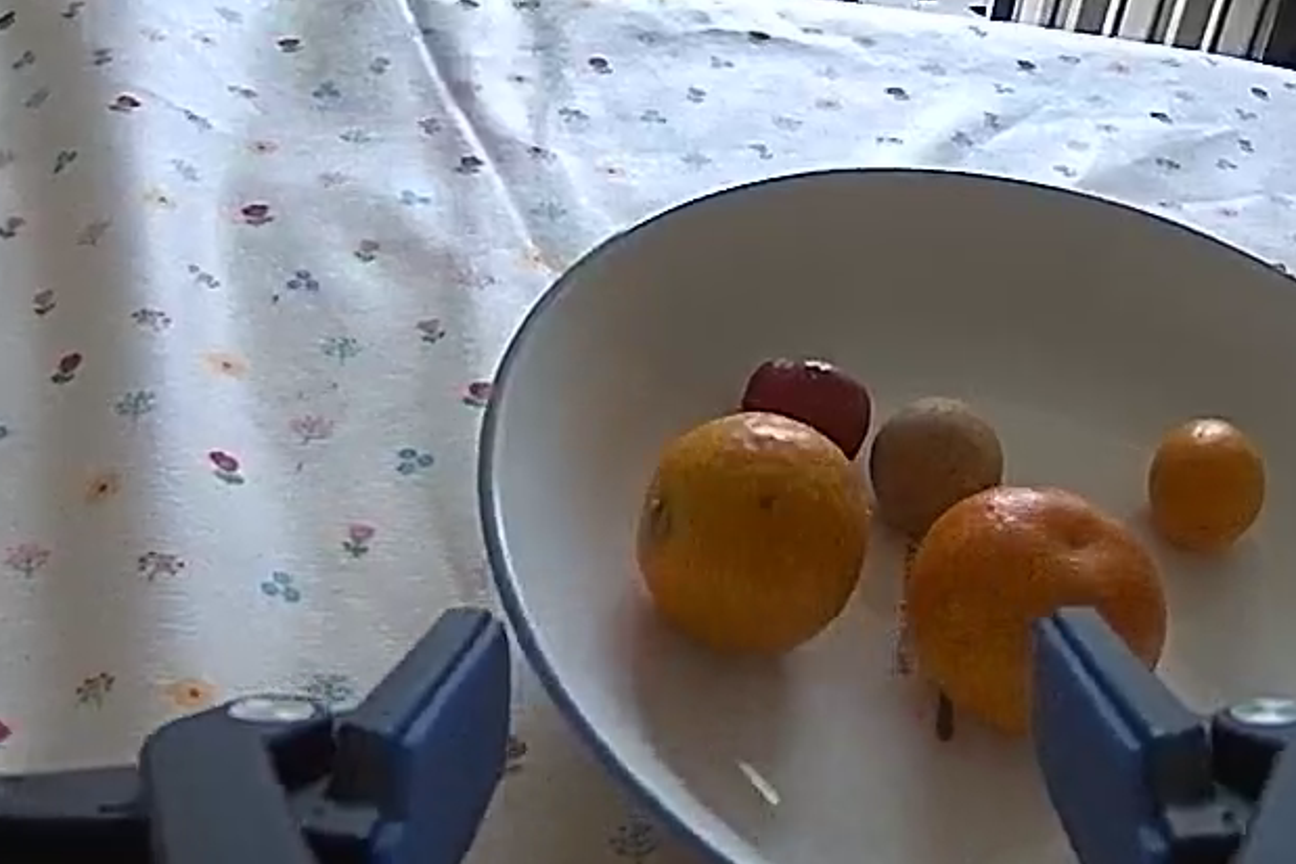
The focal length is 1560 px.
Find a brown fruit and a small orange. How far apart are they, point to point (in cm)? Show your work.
Brown fruit: pixel (939, 448), depth ≈ 28.9 cm
Small orange: pixel (1020, 553), depth ≈ 24.8 cm
Gap in the image plane ≈ 1.6 cm
Depth gap = 28.9 - 24.8 = 4.1 cm
Total distance = √(gap in the image plane² + depth gap²) = √(1.6² + 4.1²) = 4.4 cm
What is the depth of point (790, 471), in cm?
24.9
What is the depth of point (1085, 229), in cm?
34.4
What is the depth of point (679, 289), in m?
0.303
